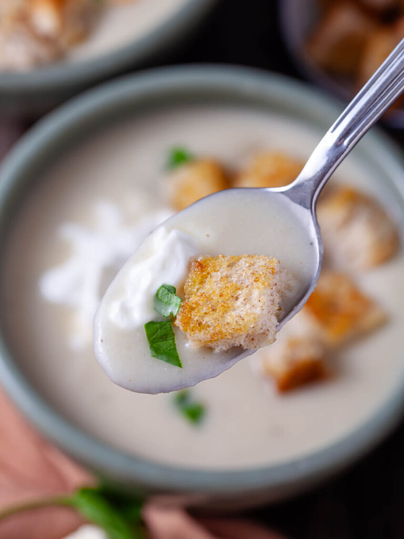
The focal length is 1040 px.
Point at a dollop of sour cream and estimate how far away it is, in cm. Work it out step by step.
Location: (94, 262)
Endpoints: (69, 343), (132, 208)
Apparent span = √((132 - 69)² + (343 - 208)²) = 149 px
True span ≈ 4.8 cm
Depth = focal length × true span / apparent span = 1040 × 4.8 / 149 = 33.5 cm
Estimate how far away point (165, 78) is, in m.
0.359
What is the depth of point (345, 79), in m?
0.404
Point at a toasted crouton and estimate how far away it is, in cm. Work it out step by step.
Location: (232, 301)
Endpoints: (178, 327), (284, 277)
Apparent span = √((284 - 178)² + (327 - 277)²) = 117 px
True span ≈ 2.5 cm
Depth = focal length × true span / apparent span = 1040 × 2.5 / 117 = 22.2 cm
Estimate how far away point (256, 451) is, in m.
0.308
